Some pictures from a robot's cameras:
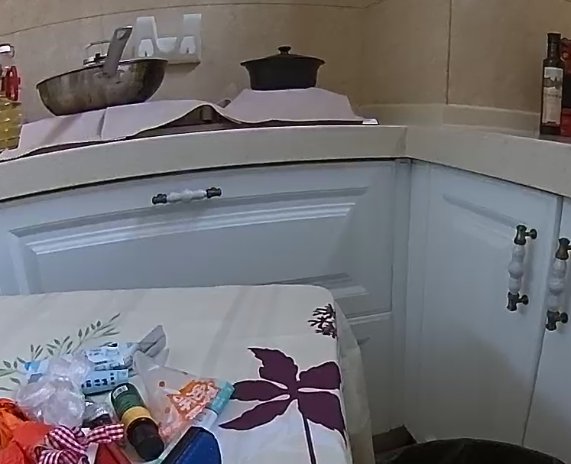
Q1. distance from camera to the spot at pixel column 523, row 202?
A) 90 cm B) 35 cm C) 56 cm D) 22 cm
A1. C

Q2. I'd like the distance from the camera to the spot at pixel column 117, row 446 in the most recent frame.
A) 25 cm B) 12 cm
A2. A

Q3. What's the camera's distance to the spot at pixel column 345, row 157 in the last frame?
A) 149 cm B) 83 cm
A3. B

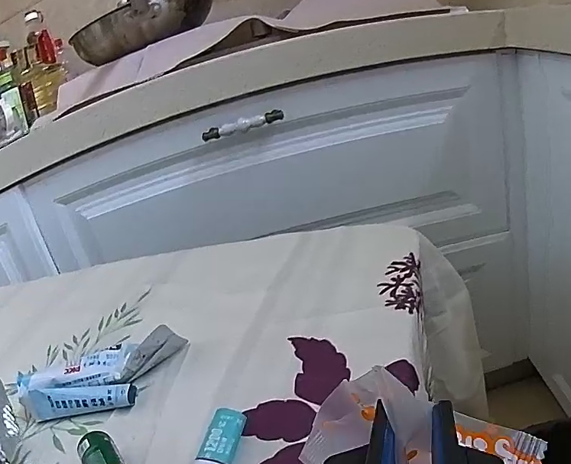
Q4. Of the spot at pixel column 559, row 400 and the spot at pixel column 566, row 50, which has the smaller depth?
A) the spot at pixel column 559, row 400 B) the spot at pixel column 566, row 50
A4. B

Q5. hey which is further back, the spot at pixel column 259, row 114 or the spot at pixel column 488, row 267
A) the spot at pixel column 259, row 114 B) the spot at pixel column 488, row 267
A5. B

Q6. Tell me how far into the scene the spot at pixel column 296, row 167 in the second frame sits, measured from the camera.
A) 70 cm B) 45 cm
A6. A

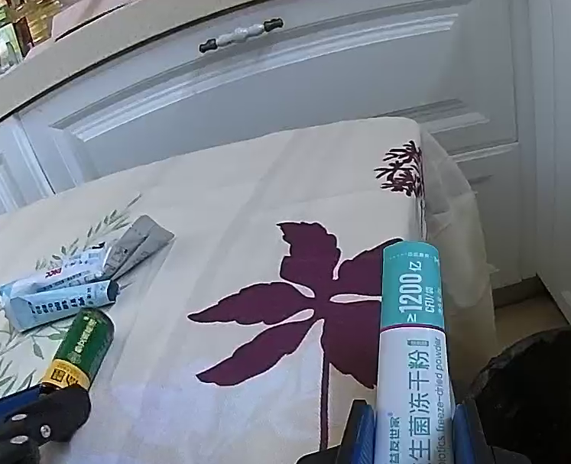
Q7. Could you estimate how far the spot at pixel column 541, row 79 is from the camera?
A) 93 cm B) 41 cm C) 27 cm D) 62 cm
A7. D

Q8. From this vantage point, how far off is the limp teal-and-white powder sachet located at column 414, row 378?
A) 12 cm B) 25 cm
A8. A

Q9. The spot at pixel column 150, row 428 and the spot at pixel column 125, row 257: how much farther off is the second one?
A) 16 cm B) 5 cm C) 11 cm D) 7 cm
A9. C

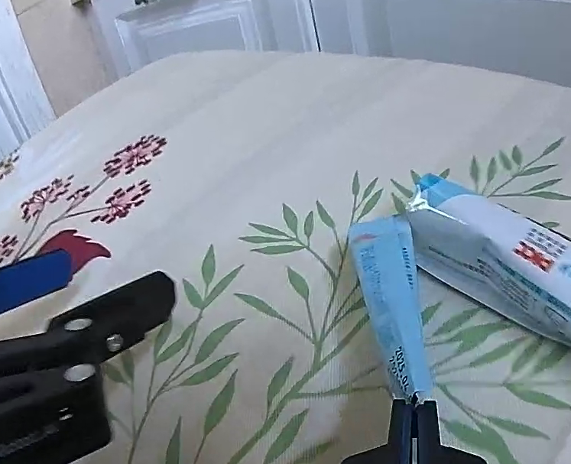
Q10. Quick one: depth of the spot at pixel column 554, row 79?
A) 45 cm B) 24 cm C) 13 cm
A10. A

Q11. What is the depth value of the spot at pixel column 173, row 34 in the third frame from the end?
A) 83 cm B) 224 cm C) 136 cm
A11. A

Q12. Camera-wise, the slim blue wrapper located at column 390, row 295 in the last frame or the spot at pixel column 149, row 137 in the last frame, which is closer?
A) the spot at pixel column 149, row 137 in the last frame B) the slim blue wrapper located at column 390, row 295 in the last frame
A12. B

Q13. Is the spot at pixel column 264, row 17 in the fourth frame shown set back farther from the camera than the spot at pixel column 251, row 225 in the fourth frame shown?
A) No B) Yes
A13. B

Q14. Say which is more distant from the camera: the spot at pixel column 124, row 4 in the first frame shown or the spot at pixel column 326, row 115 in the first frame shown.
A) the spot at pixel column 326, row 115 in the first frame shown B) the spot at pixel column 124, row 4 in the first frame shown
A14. B

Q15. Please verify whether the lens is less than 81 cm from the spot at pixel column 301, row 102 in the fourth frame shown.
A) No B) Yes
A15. B

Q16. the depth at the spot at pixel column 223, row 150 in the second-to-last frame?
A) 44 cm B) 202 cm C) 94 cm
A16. A

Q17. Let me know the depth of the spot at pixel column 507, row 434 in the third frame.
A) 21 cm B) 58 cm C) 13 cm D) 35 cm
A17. D

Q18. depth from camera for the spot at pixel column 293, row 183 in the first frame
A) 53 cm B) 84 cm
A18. B

